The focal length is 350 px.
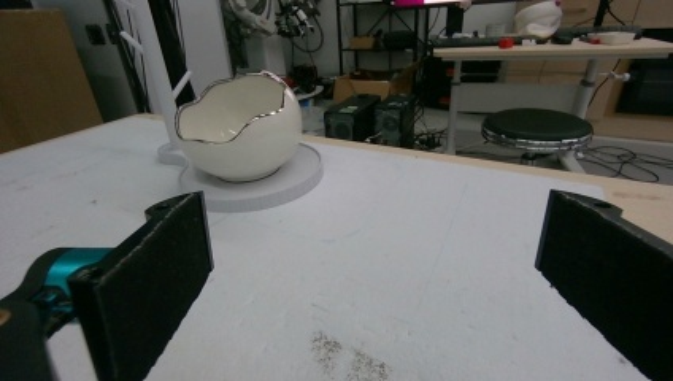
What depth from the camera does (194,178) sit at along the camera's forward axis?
0.389 metres

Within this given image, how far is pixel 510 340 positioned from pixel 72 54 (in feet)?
7.229

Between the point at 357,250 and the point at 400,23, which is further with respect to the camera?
the point at 400,23

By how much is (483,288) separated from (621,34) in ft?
4.842

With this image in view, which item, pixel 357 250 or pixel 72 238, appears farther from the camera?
pixel 72 238

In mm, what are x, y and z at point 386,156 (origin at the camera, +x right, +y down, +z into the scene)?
(66, -44, 449)

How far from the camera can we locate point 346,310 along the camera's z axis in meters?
0.228

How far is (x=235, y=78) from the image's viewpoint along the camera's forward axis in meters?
0.403

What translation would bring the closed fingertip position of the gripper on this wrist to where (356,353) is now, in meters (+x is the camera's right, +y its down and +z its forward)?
(0.003, 0.088, 0.088)

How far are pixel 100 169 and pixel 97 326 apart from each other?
510mm

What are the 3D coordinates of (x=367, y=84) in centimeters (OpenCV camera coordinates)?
(24.8, -82.9, 272.2)

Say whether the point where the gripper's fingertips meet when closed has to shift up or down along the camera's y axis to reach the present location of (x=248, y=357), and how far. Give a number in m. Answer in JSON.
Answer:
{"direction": "down", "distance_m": 0.092}

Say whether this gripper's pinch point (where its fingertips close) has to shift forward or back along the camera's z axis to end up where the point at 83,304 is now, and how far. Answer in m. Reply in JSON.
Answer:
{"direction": "back", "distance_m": 0.061}

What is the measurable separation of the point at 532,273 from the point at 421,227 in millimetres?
92

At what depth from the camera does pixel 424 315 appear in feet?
0.726

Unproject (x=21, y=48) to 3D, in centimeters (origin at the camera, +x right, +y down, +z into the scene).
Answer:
(-141.0, -63.5, 154.1)

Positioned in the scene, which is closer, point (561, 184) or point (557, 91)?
point (561, 184)

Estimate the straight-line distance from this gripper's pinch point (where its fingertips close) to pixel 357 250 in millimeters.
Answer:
176

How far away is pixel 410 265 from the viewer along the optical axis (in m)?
0.263

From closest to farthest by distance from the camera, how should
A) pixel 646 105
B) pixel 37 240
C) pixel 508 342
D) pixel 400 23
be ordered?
pixel 508 342 → pixel 37 240 → pixel 646 105 → pixel 400 23

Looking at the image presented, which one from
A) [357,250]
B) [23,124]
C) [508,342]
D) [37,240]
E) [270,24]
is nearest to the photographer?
[508,342]

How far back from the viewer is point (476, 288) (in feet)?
0.782

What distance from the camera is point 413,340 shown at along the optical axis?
8.06 inches

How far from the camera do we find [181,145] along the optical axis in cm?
34.8

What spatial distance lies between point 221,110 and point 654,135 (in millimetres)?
2570

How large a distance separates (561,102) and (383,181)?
181.3 centimetres

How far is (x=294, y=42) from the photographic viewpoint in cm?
338.2
